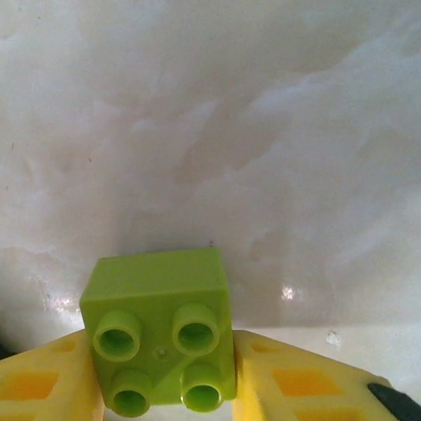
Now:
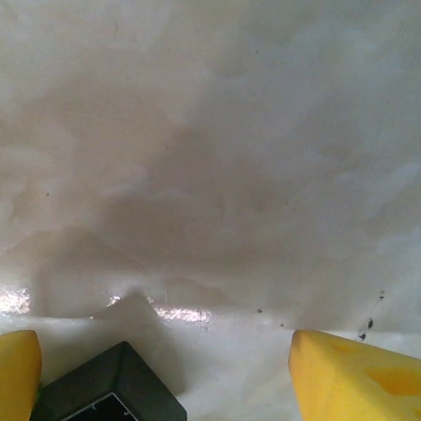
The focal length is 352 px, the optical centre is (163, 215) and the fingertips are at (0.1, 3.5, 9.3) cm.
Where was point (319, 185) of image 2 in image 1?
[117, 136]
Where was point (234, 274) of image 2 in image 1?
[60, 237]
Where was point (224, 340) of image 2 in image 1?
[69, 313]
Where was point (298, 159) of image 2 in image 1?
[89, 112]
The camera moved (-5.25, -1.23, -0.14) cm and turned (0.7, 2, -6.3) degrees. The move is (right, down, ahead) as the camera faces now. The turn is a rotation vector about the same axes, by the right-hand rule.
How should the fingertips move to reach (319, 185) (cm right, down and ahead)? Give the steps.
Match in image 1: (117, 136)
Lens distortion: small
Corrected for the turn = (117, 136) rotated by (-0.7, -2, 6.3) degrees = (113, 135)
Disparity in x = 113 − 319 = -206 px
Pixels from centre = 113 − 163 = -50 px
Depth = (focal length × move right − pixels from centre × move ahead) ÷ disparity = (352 × (-5.25) − (-50) × (-0.14)) ÷ (-206) = (-1848 − 7) ÷ (-206) = -1855 ÷ (-206) = 9.0 cm
Right of the camera = (x − centre x) × depth ÷ focal length = (319 − 163) × 9.0 ÷ 352 = 4.0 cm
Down from the camera = (y − centre y) × depth ÷ focal length = (185 − 215) × 9.0 ÷ 352 = -0.8 cm
From the fingertips = (right, down, depth) − fingertips = (4.0, -0.8, 9.0) − (0.1, 3.5, 9.3) = (3.9, -4.3, -0.3) cm
Between the fingers? no
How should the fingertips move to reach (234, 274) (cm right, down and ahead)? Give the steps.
Match in image 1: (60, 237)
Lens distortion: small
Corrected for the turn = (60, 237) rotated by (-0.7, -2, 6.3) degrees = (44, 229)
Disparity in x = 44 − 234 = -190 px
Pixels from centre = 44 − 163 = -119 px
Depth = (focal length × move right − pixels from centre × move ahead) ÷ disparity = (352 × (-5.25) − (-119) × (-0.14)) ÷ (-190) = (-1848 − 16.66) ÷ (-190) = -1864.66 ÷ (-190) = 9.8 cm
Right of the camera = (x − centre x) × depth ÷ focal length = (234 − 163) × 9.8 ÷ 352 = 2.0 cm
Down from the camera = (y − centre y) × depth ÷ focal length = (274 − 215) × 9.8 ÷ 352 = 1.6 cm
From the fingertips = (right, down, depth) − fingertips = (2.0, 1.6, 9.8) − (0.1, 3.5, 9.3) = (1.9, -1.9, 0.5) cm
Between the fingers? maybe
